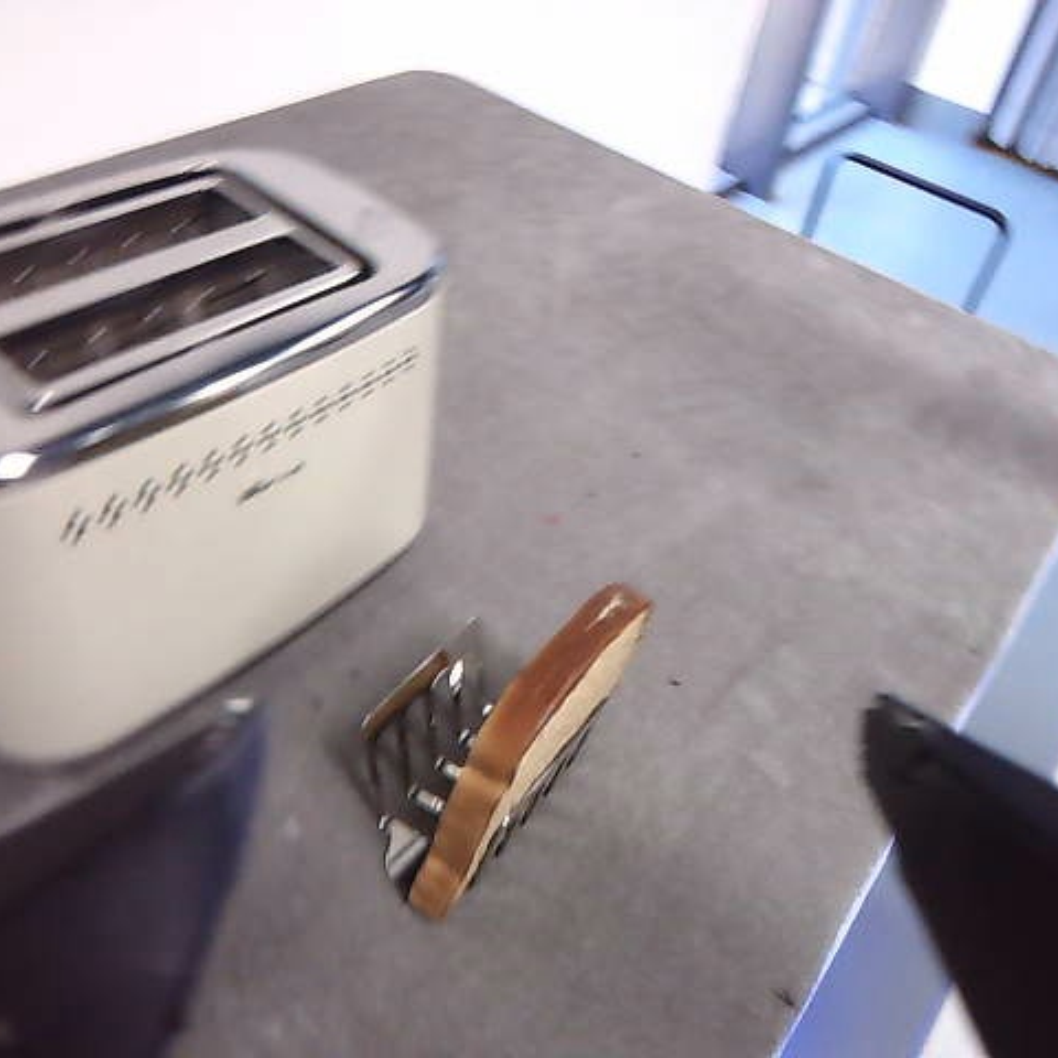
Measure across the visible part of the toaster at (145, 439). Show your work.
True size ≈ 25.0 cm
Edges: (143, 169), (148, 720)
Apparent size = √((148 − 143)² + (720 − 169)²) = 551 px
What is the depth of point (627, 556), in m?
0.588
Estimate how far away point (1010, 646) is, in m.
0.603
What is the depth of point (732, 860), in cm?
45.9
